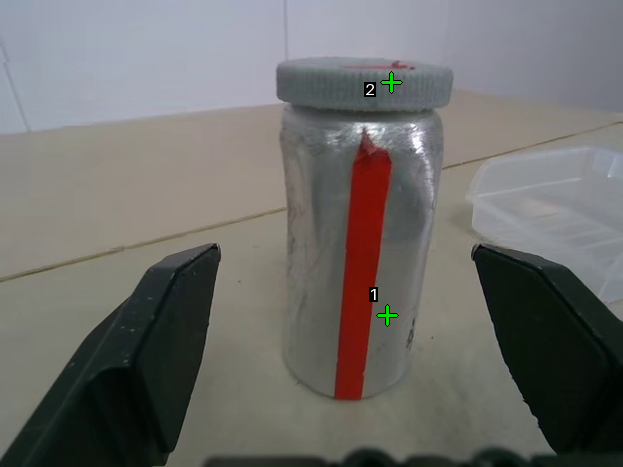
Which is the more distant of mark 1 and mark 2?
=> Mark 1, by depth.
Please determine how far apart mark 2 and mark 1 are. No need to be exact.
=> Roughly 7 centimetres in a straight line.
